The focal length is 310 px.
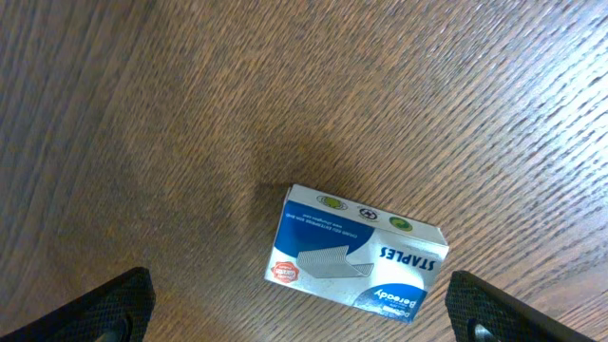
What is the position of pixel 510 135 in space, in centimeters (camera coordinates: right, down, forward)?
(6.3, -1.0, 9.2)

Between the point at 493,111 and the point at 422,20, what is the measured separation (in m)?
0.034

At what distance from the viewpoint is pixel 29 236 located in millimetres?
135

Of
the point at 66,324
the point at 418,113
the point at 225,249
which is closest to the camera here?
the point at 66,324

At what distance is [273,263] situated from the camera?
10.1cm

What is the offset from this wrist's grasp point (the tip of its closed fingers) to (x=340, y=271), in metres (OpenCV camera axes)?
(0.013, -0.003, 0.003)

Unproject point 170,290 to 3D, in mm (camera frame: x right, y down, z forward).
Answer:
(-57, 52, 133)

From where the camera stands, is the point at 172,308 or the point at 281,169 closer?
the point at 281,169

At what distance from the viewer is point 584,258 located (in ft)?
0.334

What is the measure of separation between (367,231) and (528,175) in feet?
0.176

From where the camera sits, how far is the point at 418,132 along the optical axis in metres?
0.096

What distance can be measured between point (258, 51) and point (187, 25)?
0.023 meters

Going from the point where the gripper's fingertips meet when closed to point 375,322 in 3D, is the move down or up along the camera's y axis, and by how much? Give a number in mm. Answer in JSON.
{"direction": "down", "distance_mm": 27}

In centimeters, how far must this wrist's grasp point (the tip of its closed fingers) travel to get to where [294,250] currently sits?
1.0

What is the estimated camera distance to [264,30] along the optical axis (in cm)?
9.2

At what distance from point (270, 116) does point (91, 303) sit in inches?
2.68

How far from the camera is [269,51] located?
3.68 inches

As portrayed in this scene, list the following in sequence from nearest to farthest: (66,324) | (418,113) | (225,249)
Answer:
(66,324), (418,113), (225,249)

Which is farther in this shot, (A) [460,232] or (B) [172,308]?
(B) [172,308]

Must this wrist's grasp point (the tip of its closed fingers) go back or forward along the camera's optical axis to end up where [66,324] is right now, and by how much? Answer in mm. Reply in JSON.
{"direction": "back", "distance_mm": 34}

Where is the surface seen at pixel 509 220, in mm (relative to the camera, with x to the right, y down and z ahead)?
(69, 17, 101)

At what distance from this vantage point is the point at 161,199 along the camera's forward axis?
0.118m

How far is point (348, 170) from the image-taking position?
103mm

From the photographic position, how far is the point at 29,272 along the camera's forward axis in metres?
0.143

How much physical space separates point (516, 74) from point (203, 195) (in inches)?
4.21

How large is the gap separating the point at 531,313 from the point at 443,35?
0.236 ft

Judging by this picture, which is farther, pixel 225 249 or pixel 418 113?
pixel 225 249
